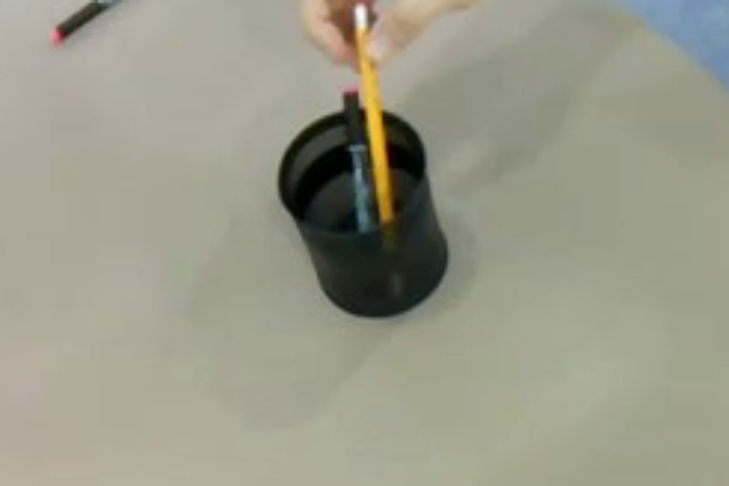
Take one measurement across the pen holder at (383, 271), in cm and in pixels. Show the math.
Actual size ≈ 12.0 cm
Edge pixels: (338, 113), (385, 315)
Apparent size = sqrt((385 - 338)^2 + (315 - 113)^2) = 207 px
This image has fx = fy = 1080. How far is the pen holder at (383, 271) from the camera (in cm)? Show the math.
Depth = focal length * actual size / apparent size = 1080 * 12.0 / 207 = 62.6 cm
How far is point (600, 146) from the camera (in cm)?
68.5
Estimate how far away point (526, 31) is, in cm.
73.3
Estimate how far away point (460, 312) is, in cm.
63.7
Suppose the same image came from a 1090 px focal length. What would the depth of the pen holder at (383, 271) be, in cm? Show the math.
Depth = focal length * actual size / apparent size = 1090 * 12.0 / 207 = 63.2 cm
